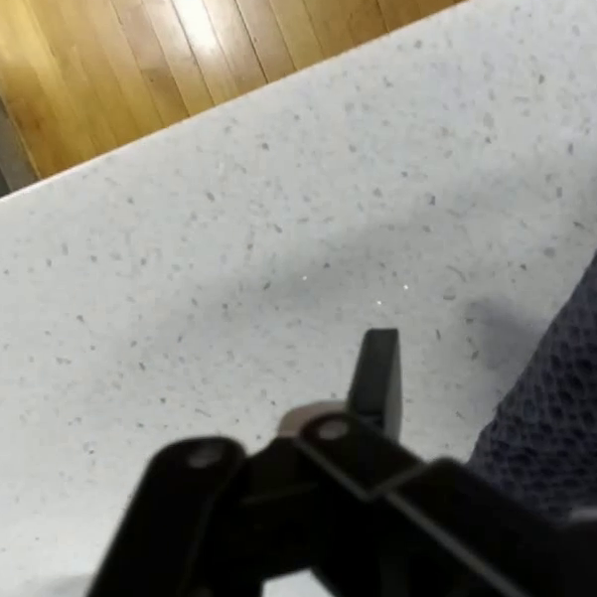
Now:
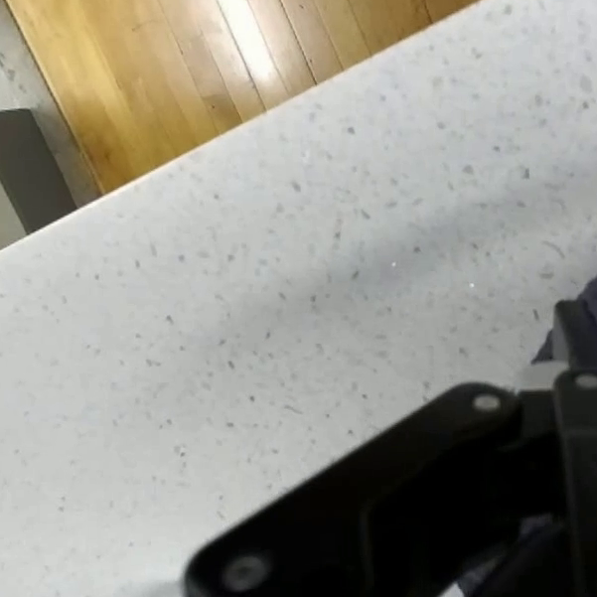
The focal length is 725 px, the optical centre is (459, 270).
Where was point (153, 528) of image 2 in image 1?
[60, 523]
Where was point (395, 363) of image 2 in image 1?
[304, 372]
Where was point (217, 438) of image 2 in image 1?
[126, 437]
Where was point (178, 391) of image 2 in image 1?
[88, 390]
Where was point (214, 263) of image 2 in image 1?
[126, 266]
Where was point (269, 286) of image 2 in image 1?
[182, 292]
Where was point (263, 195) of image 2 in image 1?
[177, 202]
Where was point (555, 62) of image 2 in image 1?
[461, 97]
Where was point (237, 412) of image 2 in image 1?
[148, 413]
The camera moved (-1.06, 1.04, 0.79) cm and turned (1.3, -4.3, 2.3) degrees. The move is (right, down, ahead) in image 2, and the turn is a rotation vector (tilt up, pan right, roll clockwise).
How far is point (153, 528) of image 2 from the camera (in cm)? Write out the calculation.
In image 1: (60, 523)
Lens distortion: small
With the camera's turn undone = (60, 523) rotated by (-1.3, 4.3, -2.3) degrees = (136, 546)
Parallax in y = 546 - 528 = 18 px
Pixels from centre = 546 - 270 = 276 px
Depth = (focal length · move down - pixels from centre · move ahead) / parallax = (725 · 1.04 - 276 · 0.79) / 18 = (754 - 218.04) / 18 = 535.96 / 18 = 29.8 cm
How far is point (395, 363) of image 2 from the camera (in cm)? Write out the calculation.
In image 1: (304, 372)
Lens distortion: small
With the camera's turn undone = (304, 372) rotated by (-1.3, 4.3, -2.3) degrees = (364, 392)
Parallax in x = 364 - 395 = -31 px
Pixels from centre = 364 - 459 = -95 px
Depth = (focal length · move right - pixels from centre · move ahead) / parallax = (725 · (-1.06) - (-95) · 0.79) / (-31) = (-768.5 - (-75.05)) / (-31) = -693.45 / (-31) = 22.4 cm
